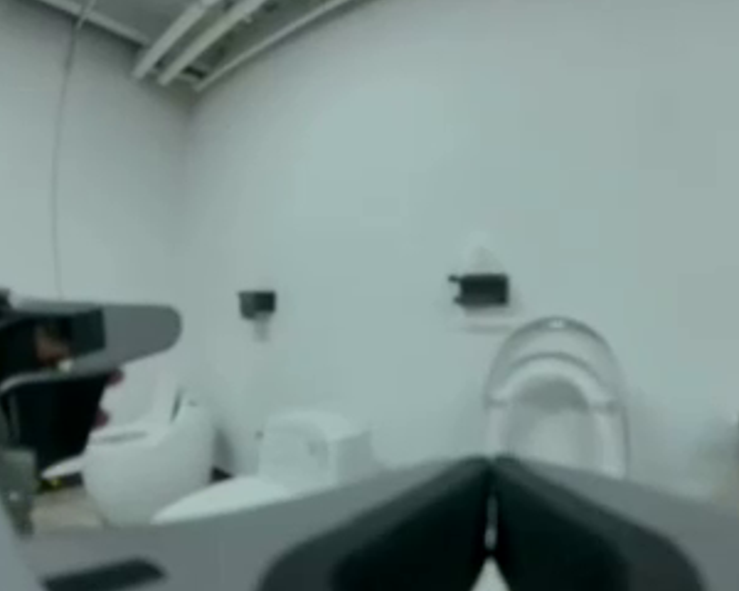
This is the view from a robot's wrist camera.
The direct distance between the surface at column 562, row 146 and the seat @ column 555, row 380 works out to 71 cm.
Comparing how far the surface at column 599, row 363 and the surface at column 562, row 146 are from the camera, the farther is the surface at column 562, row 146.
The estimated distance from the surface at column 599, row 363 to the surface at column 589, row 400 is 9 cm.
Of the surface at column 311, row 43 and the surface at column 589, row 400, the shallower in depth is the surface at column 589, row 400.
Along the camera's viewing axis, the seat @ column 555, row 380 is 80 cm out.
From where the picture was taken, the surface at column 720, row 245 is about 67 cm away.
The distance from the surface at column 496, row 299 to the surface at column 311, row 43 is 170 cm.
